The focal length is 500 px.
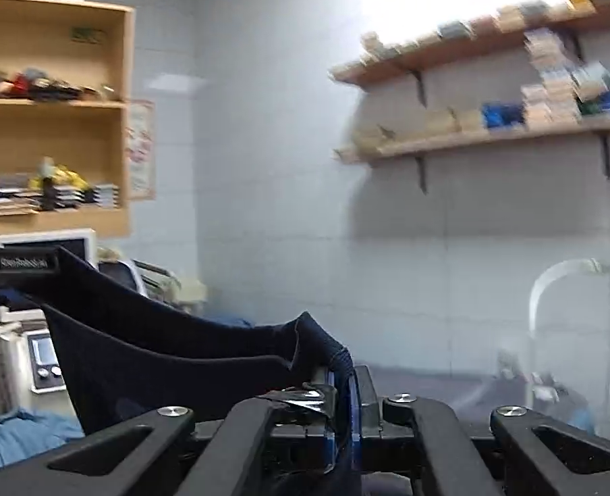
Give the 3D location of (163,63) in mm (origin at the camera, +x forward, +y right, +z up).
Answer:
(3097, -940, 1199)

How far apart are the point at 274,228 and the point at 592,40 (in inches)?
67.83

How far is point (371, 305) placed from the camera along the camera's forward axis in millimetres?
2089

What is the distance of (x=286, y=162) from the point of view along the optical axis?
2499 millimetres

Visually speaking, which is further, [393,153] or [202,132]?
[202,132]

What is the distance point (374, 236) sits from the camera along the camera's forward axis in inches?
81.79

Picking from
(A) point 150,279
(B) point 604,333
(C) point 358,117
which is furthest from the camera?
(A) point 150,279

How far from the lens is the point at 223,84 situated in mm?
2933

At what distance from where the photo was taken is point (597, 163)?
54.06 inches

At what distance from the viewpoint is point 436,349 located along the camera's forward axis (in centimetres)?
184.3

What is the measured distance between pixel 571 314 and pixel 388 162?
0.94 m

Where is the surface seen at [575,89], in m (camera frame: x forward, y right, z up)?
(1.286, 0.786, 0.468)

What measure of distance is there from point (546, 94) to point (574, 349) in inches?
31.63

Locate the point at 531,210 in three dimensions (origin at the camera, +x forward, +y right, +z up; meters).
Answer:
(1.554, 0.742, 0.125)

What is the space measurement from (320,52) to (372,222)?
2.874ft

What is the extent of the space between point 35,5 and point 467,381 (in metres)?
2.07

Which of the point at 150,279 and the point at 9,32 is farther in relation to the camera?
the point at 150,279

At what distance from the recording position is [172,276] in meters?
2.81

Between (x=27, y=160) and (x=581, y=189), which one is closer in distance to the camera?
(x=581, y=189)

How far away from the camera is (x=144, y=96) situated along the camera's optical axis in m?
2.99

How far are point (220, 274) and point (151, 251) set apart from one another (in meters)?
0.45

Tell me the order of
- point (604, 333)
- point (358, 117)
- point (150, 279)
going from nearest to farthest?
point (604, 333) < point (358, 117) < point (150, 279)

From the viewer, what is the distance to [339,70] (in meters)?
1.95
